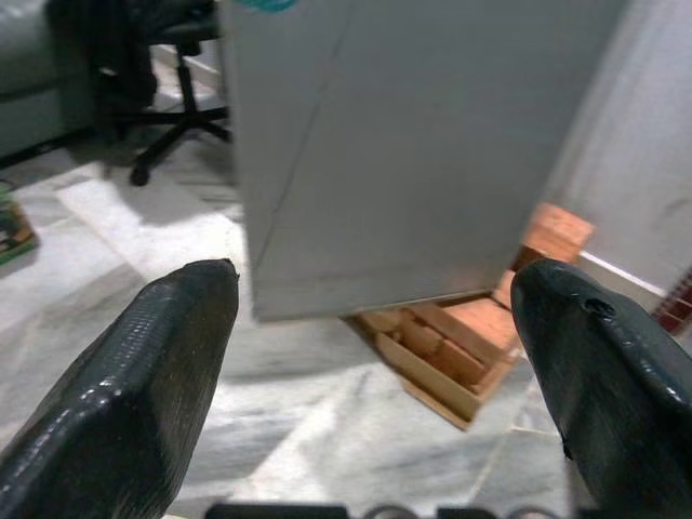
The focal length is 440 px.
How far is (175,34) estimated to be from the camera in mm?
1050

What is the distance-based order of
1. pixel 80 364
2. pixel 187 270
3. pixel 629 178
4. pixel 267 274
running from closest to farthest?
1. pixel 80 364
2. pixel 187 270
3. pixel 267 274
4. pixel 629 178

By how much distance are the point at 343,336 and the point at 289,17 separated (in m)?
0.687

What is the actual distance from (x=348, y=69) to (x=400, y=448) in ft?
2.139

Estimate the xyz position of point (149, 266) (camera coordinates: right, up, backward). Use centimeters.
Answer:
(-49.6, -1.8, -108.8)

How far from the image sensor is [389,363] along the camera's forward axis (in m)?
0.924

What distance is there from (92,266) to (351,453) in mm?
778

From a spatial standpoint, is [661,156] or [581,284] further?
[661,156]

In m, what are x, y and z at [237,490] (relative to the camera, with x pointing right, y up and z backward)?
(-0.189, -0.391, -0.737)

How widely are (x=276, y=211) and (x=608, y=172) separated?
77.8 centimetres

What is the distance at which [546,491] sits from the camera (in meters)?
0.761

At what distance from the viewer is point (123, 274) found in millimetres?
1065

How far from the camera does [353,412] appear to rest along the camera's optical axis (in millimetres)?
846

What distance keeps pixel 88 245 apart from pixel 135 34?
536 mm

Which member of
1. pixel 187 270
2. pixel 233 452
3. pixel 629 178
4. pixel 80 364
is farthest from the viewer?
pixel 629 178

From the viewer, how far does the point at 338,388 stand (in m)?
0.879

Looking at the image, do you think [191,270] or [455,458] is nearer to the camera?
[191,270]

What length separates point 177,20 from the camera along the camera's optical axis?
1.042 m

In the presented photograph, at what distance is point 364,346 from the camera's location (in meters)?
0.953

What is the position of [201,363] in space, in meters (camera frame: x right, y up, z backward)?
(-0.027, -0.019, -0.079)

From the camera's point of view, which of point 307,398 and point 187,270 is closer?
point 187,270

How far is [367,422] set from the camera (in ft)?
2.736

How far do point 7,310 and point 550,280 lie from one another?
1196mm
